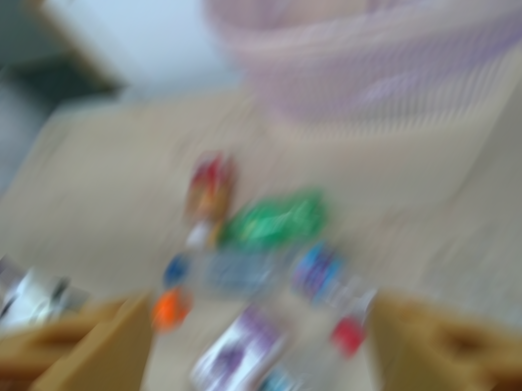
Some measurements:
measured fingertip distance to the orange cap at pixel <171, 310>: 24 centimetres
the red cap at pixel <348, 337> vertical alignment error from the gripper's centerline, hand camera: down 22 centimetres
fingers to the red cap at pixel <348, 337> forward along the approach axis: 17 centimetres
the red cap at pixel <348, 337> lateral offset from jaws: right 9 centimetres
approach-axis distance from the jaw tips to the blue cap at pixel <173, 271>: 28 centimetres
